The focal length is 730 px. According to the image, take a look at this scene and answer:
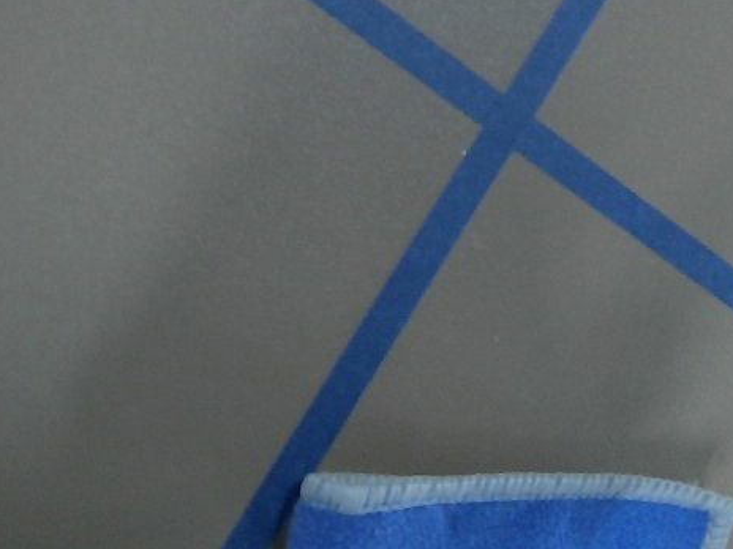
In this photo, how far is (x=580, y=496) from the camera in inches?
7.51

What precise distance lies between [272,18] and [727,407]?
6.39 inches

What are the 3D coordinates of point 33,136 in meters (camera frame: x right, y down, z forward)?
(-0.072, -0.030, 0.159)

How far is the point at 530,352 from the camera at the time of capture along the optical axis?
0.190 metres

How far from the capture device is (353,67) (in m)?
0.175

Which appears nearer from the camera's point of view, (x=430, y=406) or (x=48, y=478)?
(x=48, y=478)

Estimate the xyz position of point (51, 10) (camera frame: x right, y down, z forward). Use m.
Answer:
(-0.068, -0.057, 0.158)

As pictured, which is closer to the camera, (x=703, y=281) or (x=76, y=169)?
(x=76, y=169)

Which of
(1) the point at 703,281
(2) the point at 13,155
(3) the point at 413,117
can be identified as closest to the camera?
(2) the point at 13,155

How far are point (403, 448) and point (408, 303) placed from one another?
3.6 centimetres

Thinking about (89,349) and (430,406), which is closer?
(89,349)

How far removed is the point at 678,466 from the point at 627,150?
0.291ft

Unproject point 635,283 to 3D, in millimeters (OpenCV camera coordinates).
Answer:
(73, 2, 197)

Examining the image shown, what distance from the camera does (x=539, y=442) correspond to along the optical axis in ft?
0.631

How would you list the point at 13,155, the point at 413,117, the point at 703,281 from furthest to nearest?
the point at 703,281, the point at 413,117, the point at 13,155

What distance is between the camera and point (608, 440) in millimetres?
197

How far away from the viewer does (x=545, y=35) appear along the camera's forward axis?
0.187 metres

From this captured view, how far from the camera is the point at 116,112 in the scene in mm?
163

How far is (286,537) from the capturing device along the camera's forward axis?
17.7 cm

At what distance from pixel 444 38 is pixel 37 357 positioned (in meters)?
0.121

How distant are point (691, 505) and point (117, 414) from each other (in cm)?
14.8

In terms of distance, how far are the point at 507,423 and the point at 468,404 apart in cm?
1.2

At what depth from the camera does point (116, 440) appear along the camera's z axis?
16.6 centimetres
